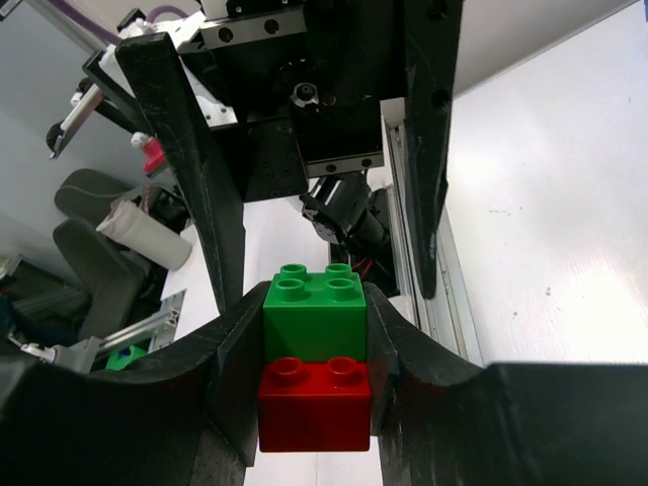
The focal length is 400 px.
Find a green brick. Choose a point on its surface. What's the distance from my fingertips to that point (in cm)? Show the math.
Where the fingertips would meet: at (317, 291), depth ≈ 14.9 cm
Green brick: at (314, 311), depth ≈ 11.6 cm
Ahead = object depth - fingertip depth = 11.6 - 14.9 = -3.3 cm
Right of the fingertips ≈ 0.0 cm
Down from the fingertips ≈ 0.2 cm
Straight-line distance = √(ahead² + right² + down²) = √((-3.3)² + 0.0² + 0.2²) = 3.3 cm
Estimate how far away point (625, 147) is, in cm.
44.7
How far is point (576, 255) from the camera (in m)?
0.415
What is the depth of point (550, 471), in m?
0.029
